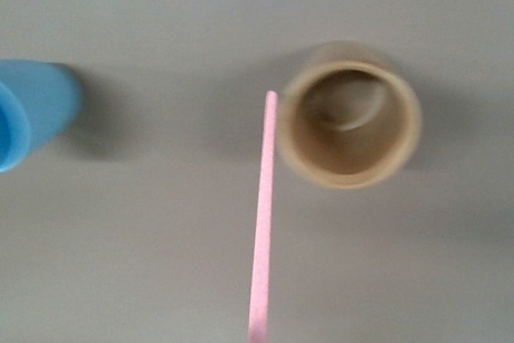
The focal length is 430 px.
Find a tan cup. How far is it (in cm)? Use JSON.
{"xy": [350, 115], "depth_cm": 37.5}
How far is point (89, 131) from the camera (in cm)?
41.0
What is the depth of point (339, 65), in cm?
24.9
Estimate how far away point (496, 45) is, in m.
0.347
